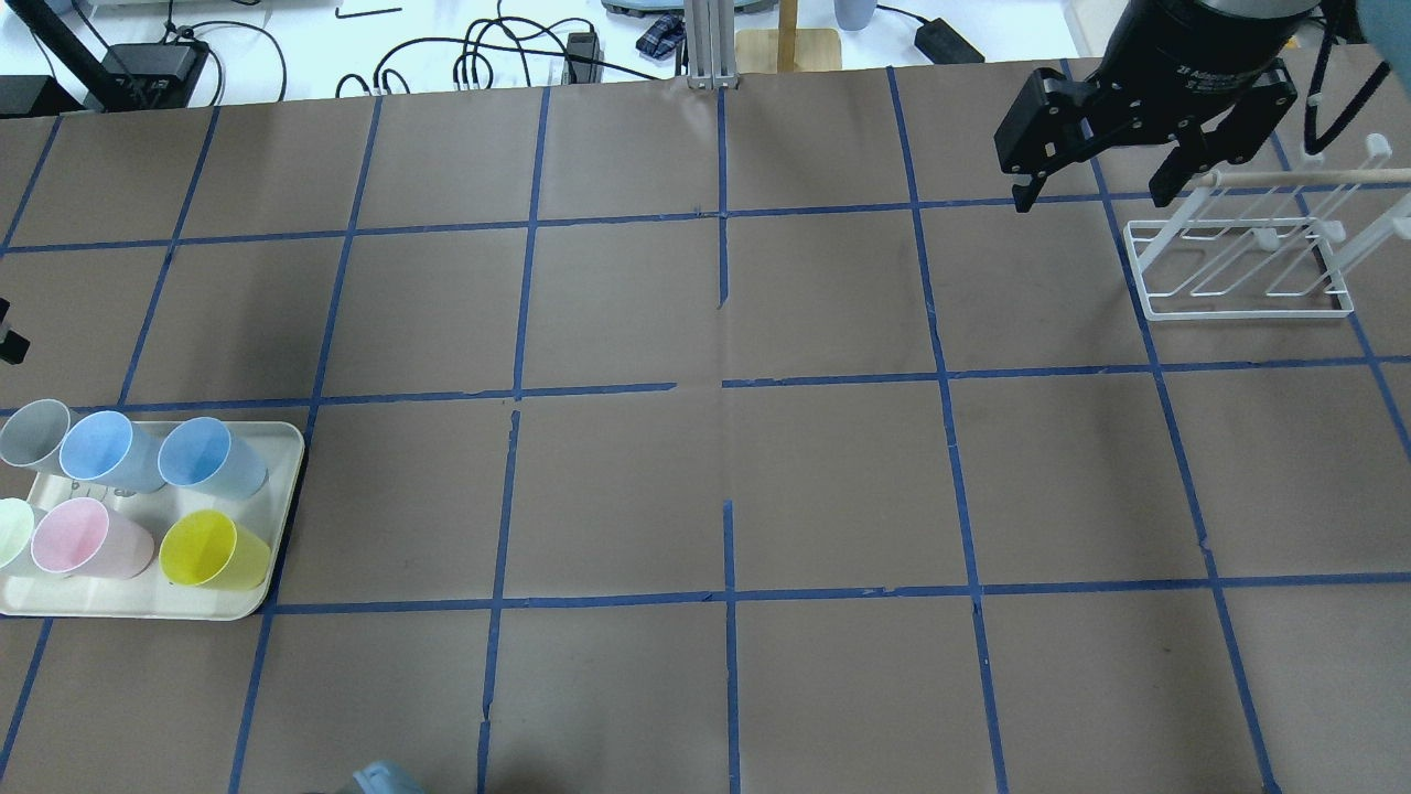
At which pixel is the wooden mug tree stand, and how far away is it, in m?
(787, 47), 1.137 m
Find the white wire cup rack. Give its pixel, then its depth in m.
(1252, 251), 0.904 m
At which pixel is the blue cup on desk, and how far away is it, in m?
(852, 14), 1.181 m
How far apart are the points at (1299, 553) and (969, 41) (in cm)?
81.8
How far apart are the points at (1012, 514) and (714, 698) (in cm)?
35.9
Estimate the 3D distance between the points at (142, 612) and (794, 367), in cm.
74.0
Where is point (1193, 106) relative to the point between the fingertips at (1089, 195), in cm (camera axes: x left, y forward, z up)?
0.9, -12.5, 1.3
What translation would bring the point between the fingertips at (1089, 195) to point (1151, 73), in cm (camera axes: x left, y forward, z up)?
3.3, -12.9, 2.8
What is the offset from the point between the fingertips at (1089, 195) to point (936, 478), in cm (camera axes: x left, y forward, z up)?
1.2, 30.7, -22.2
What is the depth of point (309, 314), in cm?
95.1
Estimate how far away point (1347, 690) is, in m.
0.723
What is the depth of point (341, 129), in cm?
108.7
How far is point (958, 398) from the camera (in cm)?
86.2
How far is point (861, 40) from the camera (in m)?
1.200
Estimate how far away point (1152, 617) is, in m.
0.757
